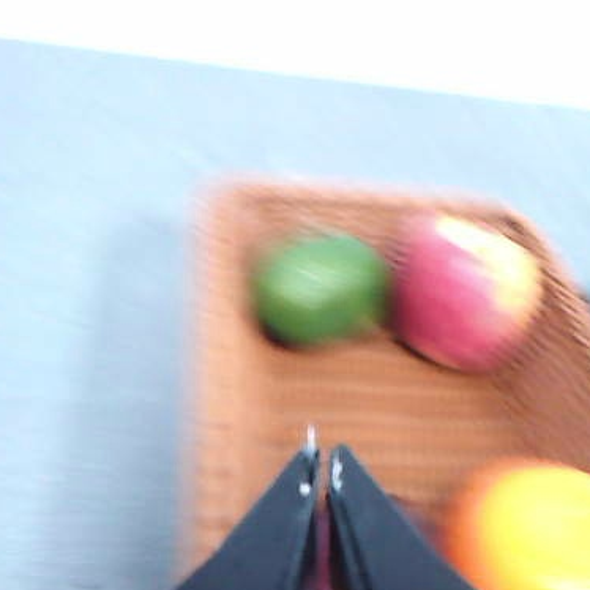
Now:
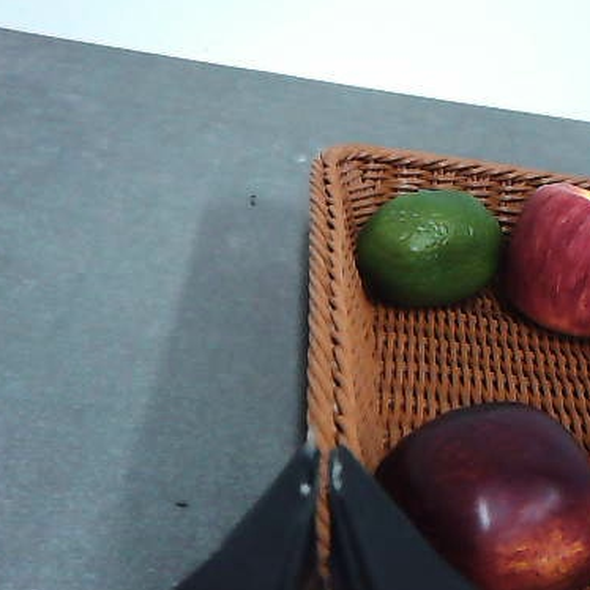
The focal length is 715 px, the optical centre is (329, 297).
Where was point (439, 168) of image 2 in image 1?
[330, 202]
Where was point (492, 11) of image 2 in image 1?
out of view
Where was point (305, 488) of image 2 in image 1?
on the gripper
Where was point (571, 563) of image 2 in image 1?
out of view
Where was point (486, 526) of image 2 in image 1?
out of view
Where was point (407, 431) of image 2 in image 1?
hidden
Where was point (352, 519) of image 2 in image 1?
on the gripper
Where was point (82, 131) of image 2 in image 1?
out of view
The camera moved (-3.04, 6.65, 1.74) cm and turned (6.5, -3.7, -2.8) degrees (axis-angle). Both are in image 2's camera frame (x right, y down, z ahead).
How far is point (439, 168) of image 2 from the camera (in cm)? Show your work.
Same point in image 1: (330, 202)
Lens distortion: small
Without the rotation = (330, 202) rotated by (-6.5, 3.7, 2.8) degrees = (379, 285)
Disparity in y = 285 - 168 = 117 px
Pixels from centre = 285 - 297 = -12 px
Depth = (focal length · move down - pixels from centre · move ahead) / disparity = (715 · 6.65 - (-12) · 1.74) / 117 = (4754.75 - (-20.88)) / 117 = 4775.63 / 117 = 40.8 cm
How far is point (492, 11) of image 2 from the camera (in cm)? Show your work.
Same point in image 1: out of view, so can't triangulate
Estimated depth ≈ 67.5 cm
